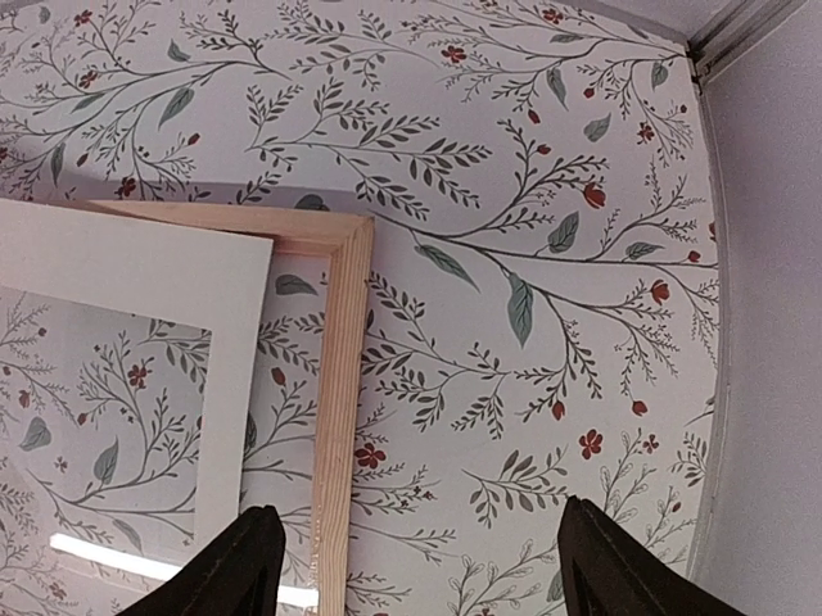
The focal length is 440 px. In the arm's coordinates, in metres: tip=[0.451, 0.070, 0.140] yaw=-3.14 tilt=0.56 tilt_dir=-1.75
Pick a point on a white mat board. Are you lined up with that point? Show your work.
White mat board: at (129, 271)
Going straight down, the gripper lands at: (389, 435)
Gap right in the image: about -0.150 m
Gap up in the image: about 0.088 m
Image right, in the arm's axes = (cos(yaw), sin(yaw)) = (cos(-3.14), sin(-3.14)) = (-1.000, -0.002)
Image up, in the arm's axes = (-sin(yaw), cos(yaw)) = (0.002, -1.000)
Move = gap right * image right + gap up * image up = -0.150 * (-1.000, -0.002) + 0.088 * (0.002, -1.000) = (0.150, -0.088) m
New position = tip + move = (0.451, 0.070) + (0.150, -0.088) = (0.601, -0.018) m
Length of the move = sqrt(0.150^2 + (-0.088)^2) = 0.174 m
Lined up (within 0.02 m)? 0.174 >= 0.02, so no
